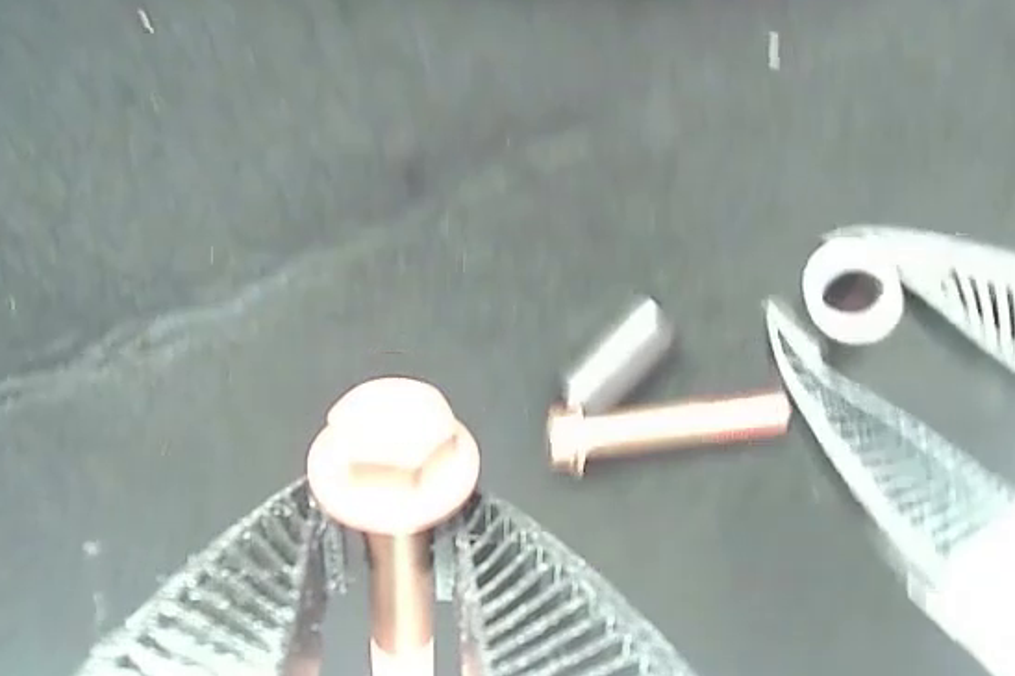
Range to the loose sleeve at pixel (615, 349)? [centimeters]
26.2cm.
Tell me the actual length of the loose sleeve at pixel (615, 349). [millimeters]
41mm.
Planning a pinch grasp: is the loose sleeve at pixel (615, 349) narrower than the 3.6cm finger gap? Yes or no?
Yes.
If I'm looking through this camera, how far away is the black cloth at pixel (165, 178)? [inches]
10.7in.
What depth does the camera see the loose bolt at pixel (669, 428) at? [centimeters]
26.3cm.
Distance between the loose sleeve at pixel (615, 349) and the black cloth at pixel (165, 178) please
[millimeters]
154mm.
